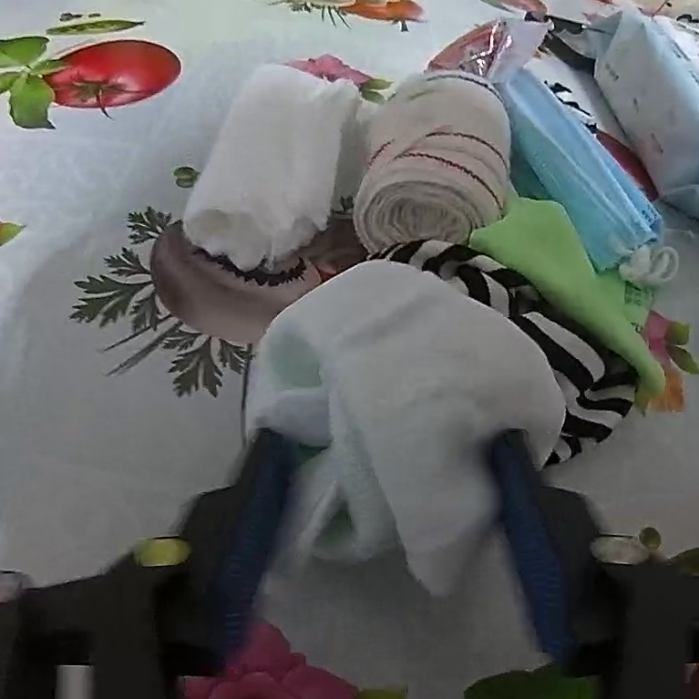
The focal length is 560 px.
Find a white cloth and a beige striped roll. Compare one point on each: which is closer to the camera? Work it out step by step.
White cloth: at (415, 347), depth ≈ 10.5 cm
Beige striped roll: at (433, 169), depth ≈ 15.0 cm
Depths: 10.5 < 15.0
Answer: white cloth
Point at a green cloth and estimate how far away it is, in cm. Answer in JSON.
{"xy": [556, 261], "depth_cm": 15.3}
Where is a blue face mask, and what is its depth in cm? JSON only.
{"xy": [583, 174], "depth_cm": 19.1}
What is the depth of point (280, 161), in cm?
16.9
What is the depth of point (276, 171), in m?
0.166
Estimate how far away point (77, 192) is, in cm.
17.3
